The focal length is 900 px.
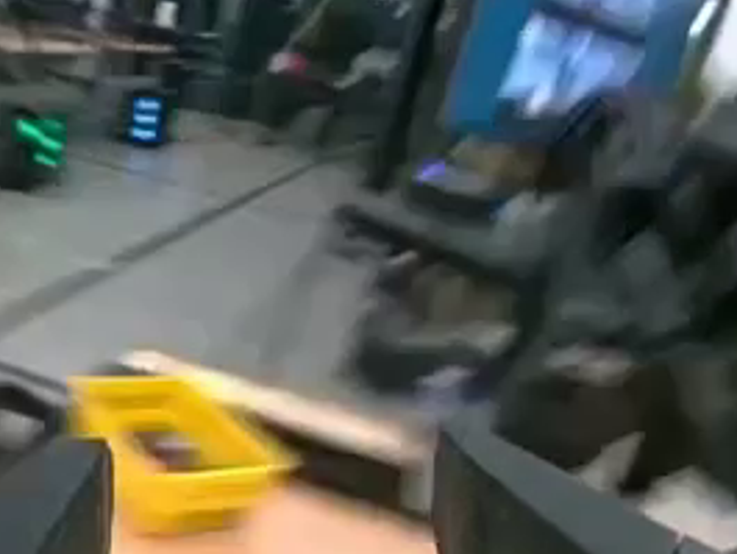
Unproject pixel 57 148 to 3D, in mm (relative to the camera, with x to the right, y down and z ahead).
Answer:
(-1754, -727, 4860)

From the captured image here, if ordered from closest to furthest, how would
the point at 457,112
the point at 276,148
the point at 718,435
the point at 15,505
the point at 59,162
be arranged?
the point at 15,505, the point at 718,435, the point at 457,112, the point at 59,162, the point at 276,148

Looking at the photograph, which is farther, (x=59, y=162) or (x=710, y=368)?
(x=59, y=162)

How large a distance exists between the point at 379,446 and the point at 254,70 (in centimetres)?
531.2

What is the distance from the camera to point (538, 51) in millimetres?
1336

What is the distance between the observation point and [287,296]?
4.170 meters

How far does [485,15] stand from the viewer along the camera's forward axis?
1.215m

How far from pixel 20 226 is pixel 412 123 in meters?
3.349

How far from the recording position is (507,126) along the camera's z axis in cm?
134.5

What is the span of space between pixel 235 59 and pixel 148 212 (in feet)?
4.627

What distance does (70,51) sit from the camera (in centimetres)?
524.6

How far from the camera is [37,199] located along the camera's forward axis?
4701mm

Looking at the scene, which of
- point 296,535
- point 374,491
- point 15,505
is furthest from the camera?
point 374,491

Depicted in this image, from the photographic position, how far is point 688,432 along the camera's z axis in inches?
18.24

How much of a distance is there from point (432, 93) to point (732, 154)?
29.98 inches

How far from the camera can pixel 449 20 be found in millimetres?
1286

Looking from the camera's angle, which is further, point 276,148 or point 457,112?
point 276,148

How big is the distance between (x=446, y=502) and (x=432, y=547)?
64.1 cm

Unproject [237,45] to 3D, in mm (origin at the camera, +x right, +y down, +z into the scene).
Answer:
(-862, -1496, 5811)

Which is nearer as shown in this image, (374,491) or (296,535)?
(296,535)

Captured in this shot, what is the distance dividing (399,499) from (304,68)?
214.37 inches

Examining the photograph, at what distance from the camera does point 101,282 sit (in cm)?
378.2

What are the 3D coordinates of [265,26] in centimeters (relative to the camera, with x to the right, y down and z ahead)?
(-68.1, -161.1, 580.8)
